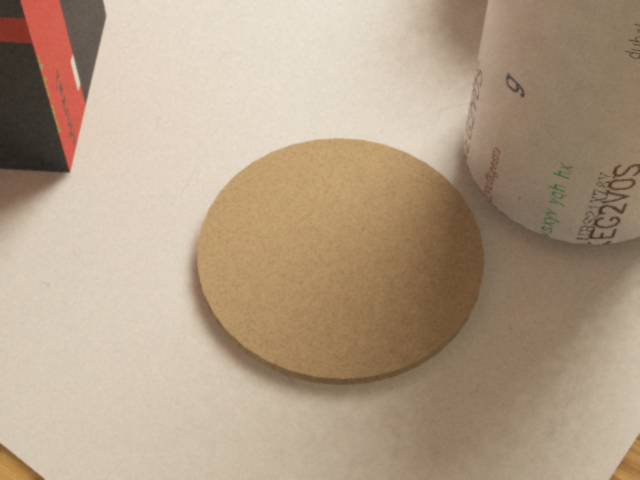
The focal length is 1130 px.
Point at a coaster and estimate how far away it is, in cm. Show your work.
Position in the image: (340, 261)
Edges: (198, 261), (483, 261)
Span in the image = 483 - 198 = 285 px
Actual span ≈ 8.6 cm
Depth = focal length * actual span / span in the image = 1130 * 8.6 / 285 = 34.1 cm
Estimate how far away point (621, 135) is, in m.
0.300
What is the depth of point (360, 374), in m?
0.319
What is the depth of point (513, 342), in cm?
32.9
